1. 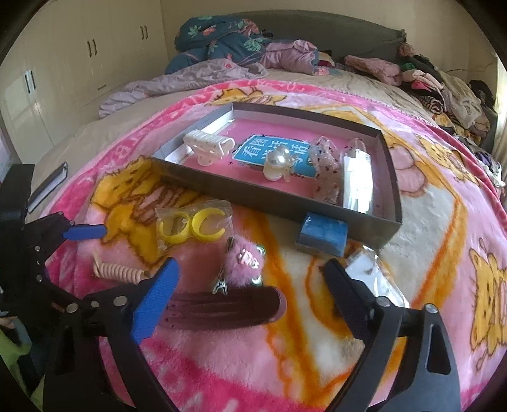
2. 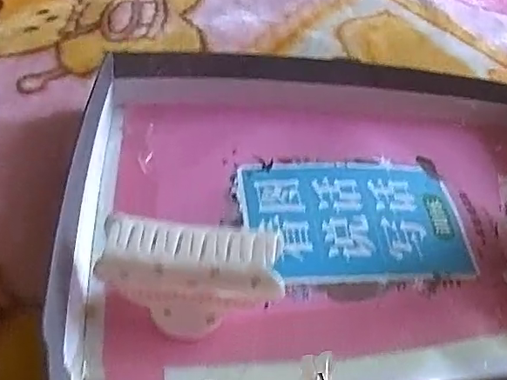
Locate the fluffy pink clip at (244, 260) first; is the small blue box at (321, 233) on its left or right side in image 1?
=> Right.
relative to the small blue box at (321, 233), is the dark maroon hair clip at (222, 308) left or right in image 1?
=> Left.
